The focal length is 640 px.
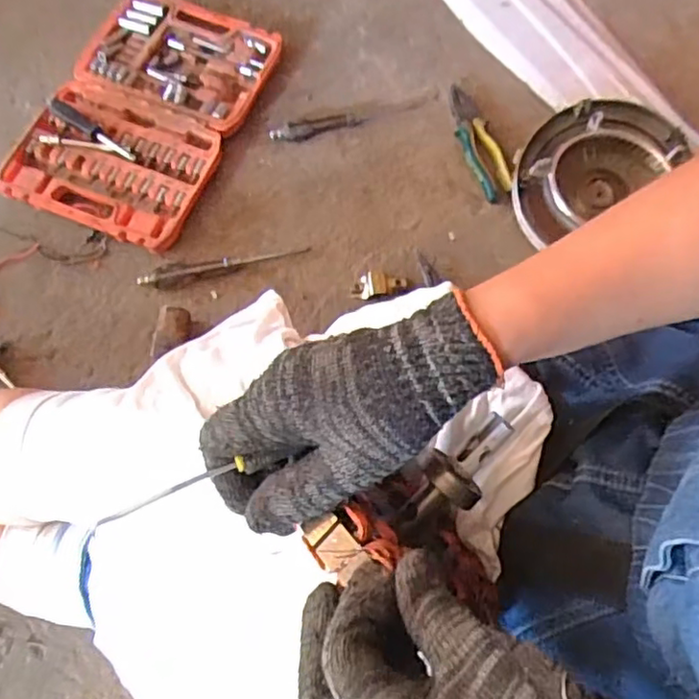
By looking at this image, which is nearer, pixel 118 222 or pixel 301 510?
pixel 301 510

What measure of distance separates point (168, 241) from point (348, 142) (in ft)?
0.921

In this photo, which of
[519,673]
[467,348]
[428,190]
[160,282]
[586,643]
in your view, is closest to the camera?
[519,673]

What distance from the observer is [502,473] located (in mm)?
379

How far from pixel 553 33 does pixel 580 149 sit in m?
0.245

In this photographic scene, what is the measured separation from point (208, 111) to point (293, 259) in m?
0.248

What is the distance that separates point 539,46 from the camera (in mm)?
946

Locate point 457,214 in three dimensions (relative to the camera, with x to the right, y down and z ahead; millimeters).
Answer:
(145, -180, 859)

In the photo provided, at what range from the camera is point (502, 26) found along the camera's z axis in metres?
0.959

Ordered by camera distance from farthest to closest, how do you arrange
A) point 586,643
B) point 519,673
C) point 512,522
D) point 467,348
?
point 512,522 > point 586,643 > point 467,348 > point 519,673

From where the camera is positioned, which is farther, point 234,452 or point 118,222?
point 118,222

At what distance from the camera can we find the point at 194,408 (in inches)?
17.32

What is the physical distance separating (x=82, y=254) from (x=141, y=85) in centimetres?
25.1

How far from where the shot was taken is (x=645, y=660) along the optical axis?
0.291m

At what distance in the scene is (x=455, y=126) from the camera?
897 mm

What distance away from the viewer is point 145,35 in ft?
2.946

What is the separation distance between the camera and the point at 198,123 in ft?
2.793

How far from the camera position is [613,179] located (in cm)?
83.3

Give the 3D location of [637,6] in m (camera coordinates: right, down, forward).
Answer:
(0.450, -0.536, 1.003)

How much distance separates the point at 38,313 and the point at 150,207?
7.35 inches

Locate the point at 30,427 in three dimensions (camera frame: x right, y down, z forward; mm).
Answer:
(-247, 61, 500)

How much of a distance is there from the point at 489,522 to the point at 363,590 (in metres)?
0.131

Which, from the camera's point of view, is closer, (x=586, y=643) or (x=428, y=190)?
(x=586, y=643)
